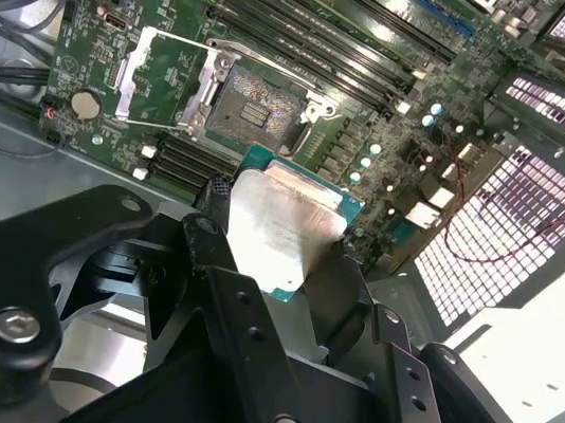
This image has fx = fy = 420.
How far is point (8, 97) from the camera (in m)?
0.32
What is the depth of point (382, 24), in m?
0.27
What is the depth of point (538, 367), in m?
0.48
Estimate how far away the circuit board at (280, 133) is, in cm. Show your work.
Real span ~ 32.3 cm
Edge pixels: (60, 133), (490, 133)
Apparent span = 490 - 60 = 430 px
Distance = focal length * real span / apparent span = 420 * 32.3 / 430 = 31.5 cm
